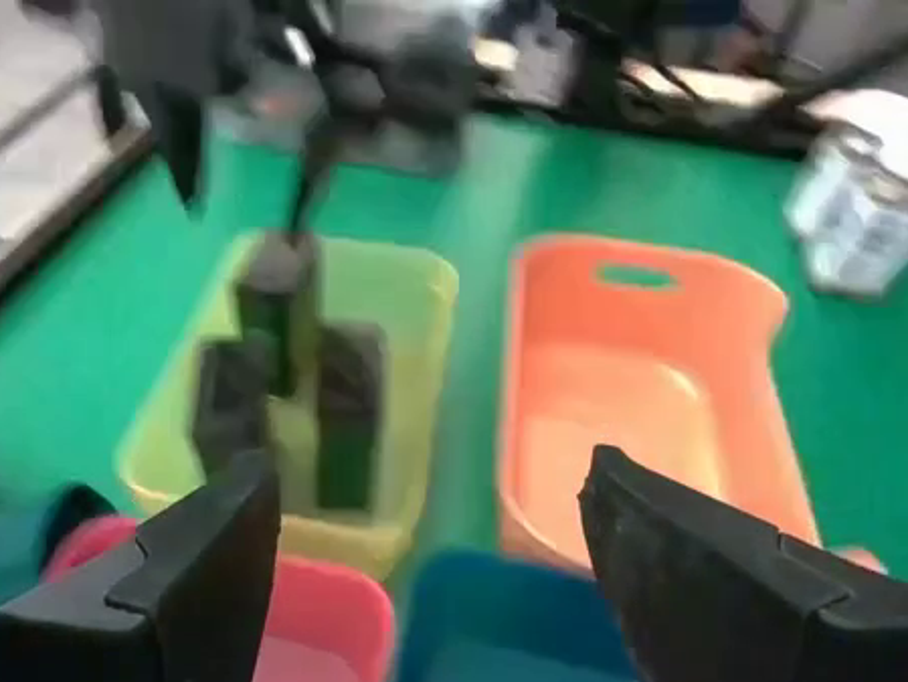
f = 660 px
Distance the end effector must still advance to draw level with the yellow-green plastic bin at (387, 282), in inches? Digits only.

11.5

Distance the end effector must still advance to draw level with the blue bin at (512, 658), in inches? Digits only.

5.2

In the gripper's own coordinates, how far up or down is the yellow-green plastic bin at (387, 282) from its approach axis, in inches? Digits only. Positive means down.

1.1

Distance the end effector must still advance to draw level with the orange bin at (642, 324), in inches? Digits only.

11.4

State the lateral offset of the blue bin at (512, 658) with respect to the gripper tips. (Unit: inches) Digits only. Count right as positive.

2.1

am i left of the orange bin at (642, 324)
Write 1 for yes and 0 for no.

1

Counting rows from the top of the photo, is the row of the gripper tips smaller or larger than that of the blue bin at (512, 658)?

smaller

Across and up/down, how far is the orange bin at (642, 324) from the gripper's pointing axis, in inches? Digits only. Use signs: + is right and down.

6.1, 2.1

